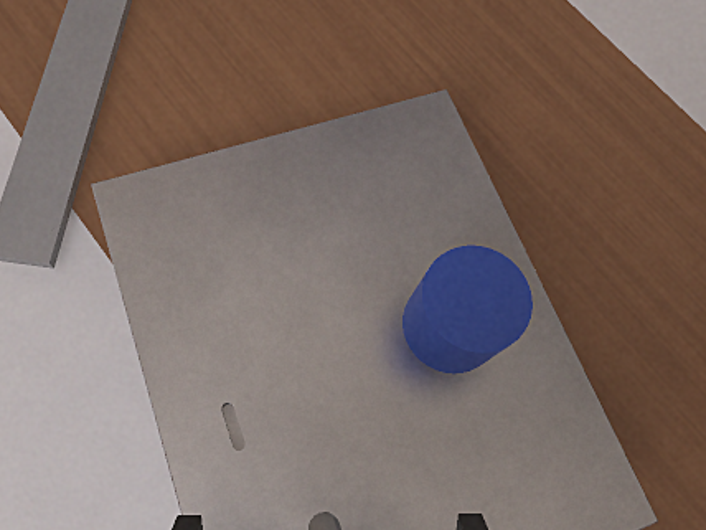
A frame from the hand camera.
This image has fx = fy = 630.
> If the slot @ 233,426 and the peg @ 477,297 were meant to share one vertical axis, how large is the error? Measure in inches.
4 inches
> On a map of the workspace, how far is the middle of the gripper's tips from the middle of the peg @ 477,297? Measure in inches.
4 inches
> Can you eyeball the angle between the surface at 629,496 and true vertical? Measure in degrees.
90°
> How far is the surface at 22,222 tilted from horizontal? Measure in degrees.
0°
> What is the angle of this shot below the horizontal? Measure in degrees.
68°
